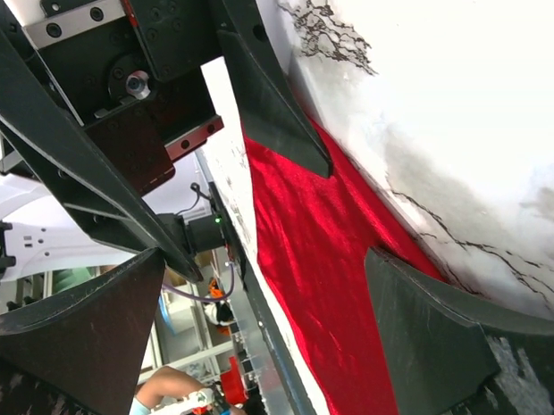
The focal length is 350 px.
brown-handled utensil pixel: Brown-handled utensil not visible.
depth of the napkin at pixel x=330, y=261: 21.3 centimetres.
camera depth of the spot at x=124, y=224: 17.5 centimetres.
